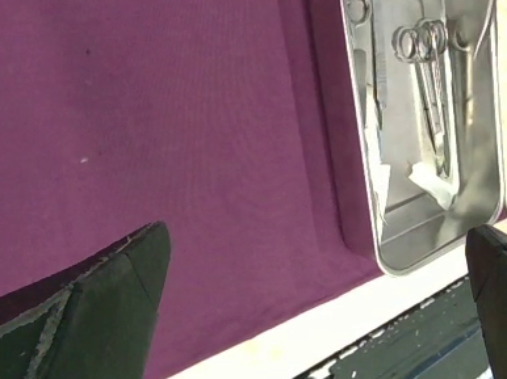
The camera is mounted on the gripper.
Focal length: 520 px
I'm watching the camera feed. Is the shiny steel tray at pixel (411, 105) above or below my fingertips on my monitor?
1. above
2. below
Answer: 1
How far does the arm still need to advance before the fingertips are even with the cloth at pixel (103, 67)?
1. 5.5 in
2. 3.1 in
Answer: 1
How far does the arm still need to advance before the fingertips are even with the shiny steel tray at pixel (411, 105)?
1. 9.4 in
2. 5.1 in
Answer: 1
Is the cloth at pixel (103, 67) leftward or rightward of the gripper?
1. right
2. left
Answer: 2
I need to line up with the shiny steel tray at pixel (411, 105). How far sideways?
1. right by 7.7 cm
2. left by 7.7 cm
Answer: 1
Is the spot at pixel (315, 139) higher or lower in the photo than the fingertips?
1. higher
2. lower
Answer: 1
